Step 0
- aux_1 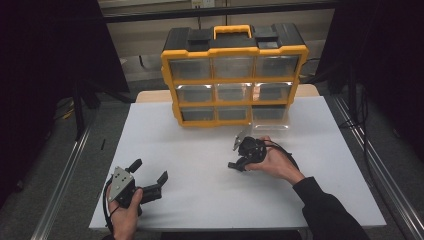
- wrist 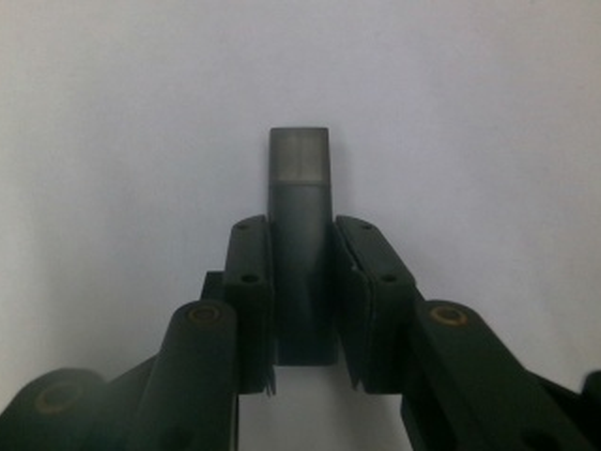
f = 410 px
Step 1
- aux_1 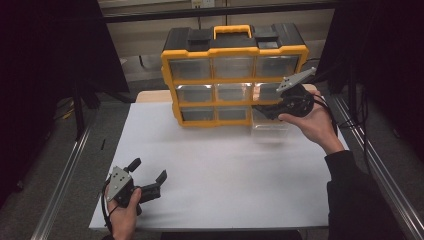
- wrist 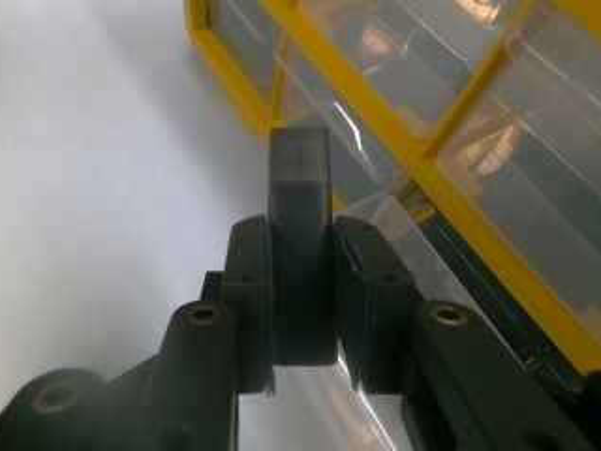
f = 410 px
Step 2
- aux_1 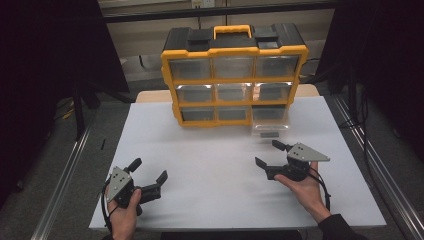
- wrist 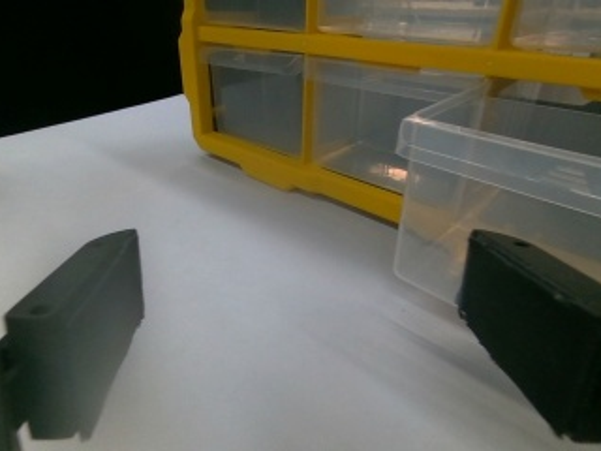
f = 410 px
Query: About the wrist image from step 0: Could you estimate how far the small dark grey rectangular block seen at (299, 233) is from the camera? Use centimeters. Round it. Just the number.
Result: 9
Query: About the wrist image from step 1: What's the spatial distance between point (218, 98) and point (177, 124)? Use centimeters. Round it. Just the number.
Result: 5
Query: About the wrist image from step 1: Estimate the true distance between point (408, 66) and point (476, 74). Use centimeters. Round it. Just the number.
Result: 4
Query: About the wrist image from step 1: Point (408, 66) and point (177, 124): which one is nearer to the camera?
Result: point (408, 66)
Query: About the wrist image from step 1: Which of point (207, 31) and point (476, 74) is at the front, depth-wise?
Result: point (476, 74)
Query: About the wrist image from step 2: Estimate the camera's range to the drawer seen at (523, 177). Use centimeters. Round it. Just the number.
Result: 14
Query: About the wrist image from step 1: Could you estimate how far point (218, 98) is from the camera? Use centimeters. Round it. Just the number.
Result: 35
